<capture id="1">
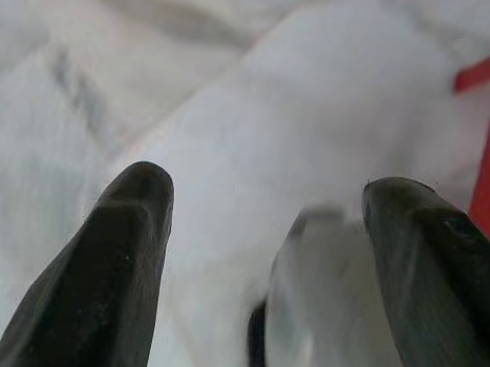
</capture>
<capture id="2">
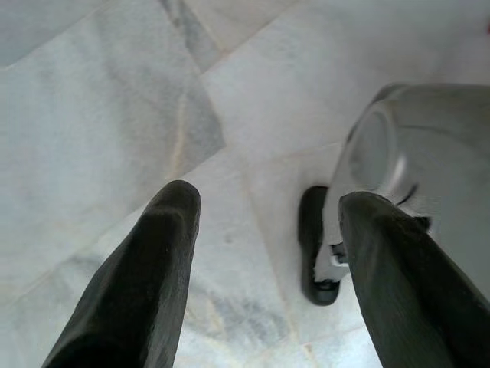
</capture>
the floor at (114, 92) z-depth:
21.6 in.
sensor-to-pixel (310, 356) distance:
21.1 in.
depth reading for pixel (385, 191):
7.2 in.
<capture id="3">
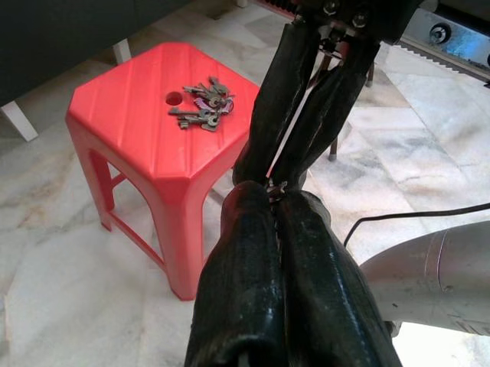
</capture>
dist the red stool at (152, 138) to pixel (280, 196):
15.6 in.
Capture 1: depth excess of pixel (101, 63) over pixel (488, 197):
4.6 in.
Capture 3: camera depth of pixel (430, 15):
3.5 in.
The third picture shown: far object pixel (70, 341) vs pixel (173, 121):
Pixel (70, 341).
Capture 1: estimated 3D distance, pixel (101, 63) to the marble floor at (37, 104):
4.1 in.
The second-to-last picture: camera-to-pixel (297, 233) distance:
21.4 in.
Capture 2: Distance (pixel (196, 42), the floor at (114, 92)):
6.6 in.
